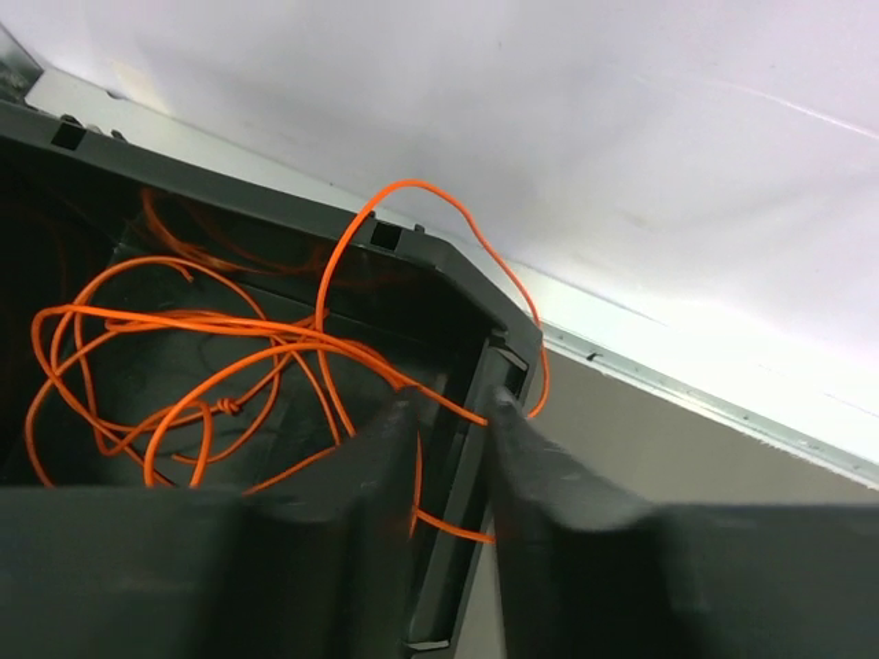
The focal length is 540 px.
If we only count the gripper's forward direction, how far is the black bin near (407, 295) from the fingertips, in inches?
~1.4 in
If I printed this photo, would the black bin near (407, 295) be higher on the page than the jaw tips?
yes
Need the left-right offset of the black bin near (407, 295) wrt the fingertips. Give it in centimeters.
left by 1.4 cm
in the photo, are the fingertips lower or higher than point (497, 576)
higher
